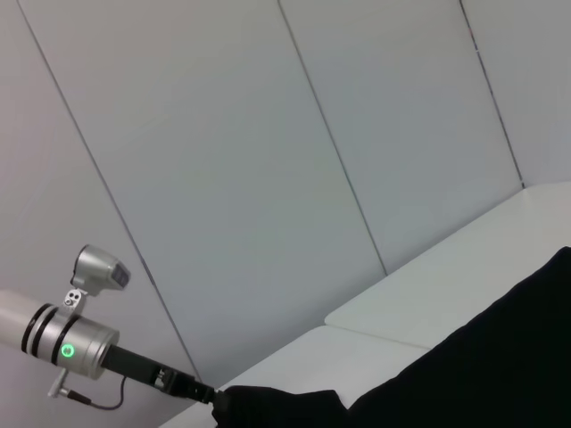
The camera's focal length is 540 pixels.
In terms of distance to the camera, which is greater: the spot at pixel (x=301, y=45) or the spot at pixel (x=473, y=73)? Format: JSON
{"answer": "spot at pixel (x=473, y=73)"}
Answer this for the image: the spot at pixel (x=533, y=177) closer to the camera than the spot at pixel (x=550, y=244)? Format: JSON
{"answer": false}
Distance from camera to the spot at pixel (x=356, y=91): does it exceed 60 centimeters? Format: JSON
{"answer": true}
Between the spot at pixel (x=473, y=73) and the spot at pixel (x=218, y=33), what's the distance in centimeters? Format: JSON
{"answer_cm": 53.8}
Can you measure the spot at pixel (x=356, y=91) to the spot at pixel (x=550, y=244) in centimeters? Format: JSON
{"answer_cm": 42.7}
